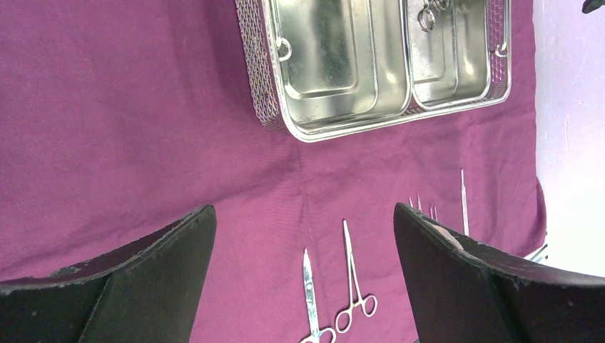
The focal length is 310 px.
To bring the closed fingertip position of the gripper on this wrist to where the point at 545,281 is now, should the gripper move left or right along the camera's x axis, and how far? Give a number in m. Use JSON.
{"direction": "right", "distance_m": 0.046}

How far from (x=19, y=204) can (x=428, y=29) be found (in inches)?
17.70

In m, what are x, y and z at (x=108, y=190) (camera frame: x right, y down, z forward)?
(-0.152, 0.014, 0.233)

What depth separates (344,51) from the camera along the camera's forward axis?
32.9 cm

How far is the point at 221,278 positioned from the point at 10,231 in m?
0.157

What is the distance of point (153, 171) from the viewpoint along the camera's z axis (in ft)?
0.814

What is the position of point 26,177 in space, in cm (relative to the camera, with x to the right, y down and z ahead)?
(-19.1, 0.4, 20.7)

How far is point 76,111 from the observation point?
218 millimetres

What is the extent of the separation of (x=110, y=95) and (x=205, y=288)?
0.180 meters

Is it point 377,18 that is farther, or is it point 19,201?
point 377,18

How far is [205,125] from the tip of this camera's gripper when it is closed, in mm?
157

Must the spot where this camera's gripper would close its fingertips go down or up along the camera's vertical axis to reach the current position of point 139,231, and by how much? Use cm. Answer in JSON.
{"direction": "down", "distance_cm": 2.9}

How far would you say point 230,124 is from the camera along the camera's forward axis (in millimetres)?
278

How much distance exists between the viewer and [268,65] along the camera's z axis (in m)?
0.229

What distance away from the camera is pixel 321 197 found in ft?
1.112

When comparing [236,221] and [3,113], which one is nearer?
[3,113]

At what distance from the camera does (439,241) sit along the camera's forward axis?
9.7 centimetres

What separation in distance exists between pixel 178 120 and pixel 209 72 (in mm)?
49

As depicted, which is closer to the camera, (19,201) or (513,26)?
(19,201)

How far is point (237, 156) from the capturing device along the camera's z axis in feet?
0.932

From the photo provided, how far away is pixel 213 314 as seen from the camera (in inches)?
11.29

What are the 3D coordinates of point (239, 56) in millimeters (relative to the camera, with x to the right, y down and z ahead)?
(-61, -104, 276)

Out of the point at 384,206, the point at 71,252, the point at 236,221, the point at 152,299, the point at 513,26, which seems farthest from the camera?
the point at 513,26

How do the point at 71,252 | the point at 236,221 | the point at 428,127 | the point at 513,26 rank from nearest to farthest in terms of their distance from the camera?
1. the point at 71,252
2. the point at 236,221
3. the point at 428,127
4. the point at 513,26

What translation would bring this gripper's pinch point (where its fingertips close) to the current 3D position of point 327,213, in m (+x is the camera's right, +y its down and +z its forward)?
(0.024, 0.027, 0.196)

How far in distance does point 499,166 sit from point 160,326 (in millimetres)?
587

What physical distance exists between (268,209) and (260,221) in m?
0.013
